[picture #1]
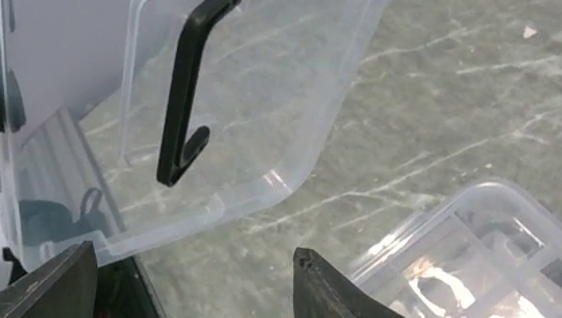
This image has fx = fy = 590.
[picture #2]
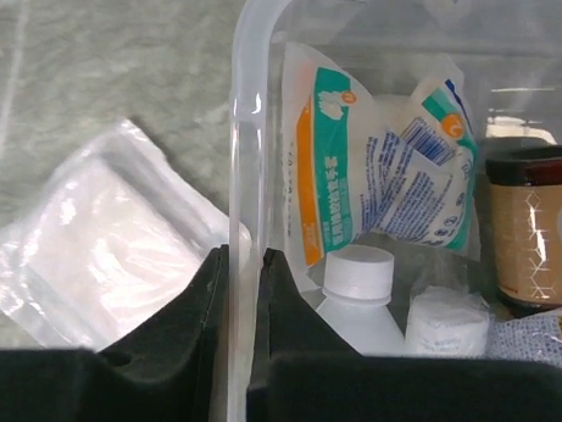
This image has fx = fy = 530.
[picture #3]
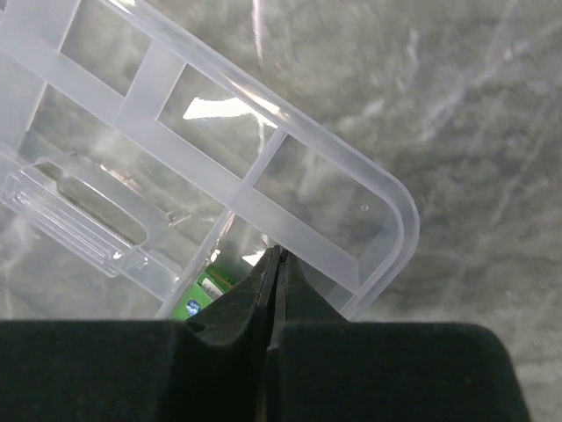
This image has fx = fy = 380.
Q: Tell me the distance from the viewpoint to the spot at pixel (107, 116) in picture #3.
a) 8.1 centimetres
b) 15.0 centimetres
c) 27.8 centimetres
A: b
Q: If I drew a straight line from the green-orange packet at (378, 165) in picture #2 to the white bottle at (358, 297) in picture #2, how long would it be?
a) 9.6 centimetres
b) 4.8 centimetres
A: b
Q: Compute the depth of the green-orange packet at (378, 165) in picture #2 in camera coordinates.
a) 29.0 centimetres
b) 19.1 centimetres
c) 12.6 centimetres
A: b
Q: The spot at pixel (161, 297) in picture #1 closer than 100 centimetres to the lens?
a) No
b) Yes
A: b
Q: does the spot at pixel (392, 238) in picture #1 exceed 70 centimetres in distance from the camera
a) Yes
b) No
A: b
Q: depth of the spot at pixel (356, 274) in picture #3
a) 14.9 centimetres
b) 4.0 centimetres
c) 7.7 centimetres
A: a
